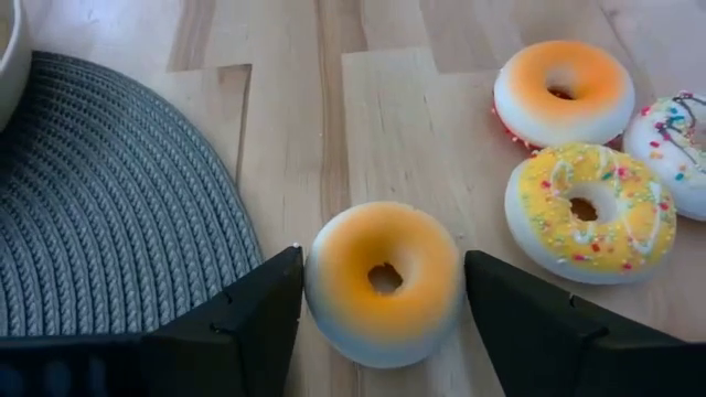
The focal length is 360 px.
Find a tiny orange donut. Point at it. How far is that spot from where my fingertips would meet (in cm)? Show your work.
Where the fingertips would meet: at (389, 264), depth ≈ 11.0 cm
Tiny orange donut: at (386, 326), depth ≈ 9.4 cm
Forward = object depth - fingertip depth = 9.4 - 11.0 = -1.6 cm
Right of the fingertips ≈ -0.2 cm
Down from the fingertips ≈ 1.4 cm
Distance = sqrt(forward^2 + right^2 + down^2) = sqrt((-1.6)^2 + (-0.2)^2 + 1.4^2) = 2.1 cm
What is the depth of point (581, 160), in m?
0.115
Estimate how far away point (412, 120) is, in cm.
15.0
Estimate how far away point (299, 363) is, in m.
0.108
